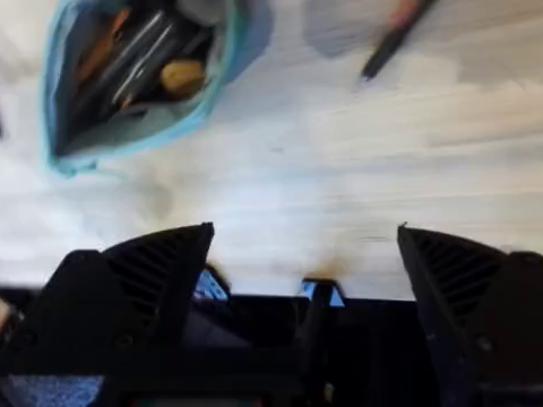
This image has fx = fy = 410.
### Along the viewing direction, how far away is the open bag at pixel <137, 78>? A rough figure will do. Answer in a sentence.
The open bag at pixel <137, 78> lies at roughly 34 cm from the camera.

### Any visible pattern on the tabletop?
It has faint, streaky wood-like grain running across a pale surface.

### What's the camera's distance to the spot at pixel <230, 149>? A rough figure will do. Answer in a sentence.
In camera coordinates, the spot at pixel <230, 149> has a depth of 41 cm.

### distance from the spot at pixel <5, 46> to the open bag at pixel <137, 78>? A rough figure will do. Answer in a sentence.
The spot at pixel <5, 46> and the open bag at pixel <137, 78> sit about 17 cm from each other.

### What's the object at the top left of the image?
It's an open light blue pouch with pens and other small items inside.

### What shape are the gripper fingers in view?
Tapered wedges

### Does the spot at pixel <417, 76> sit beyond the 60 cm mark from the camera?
No

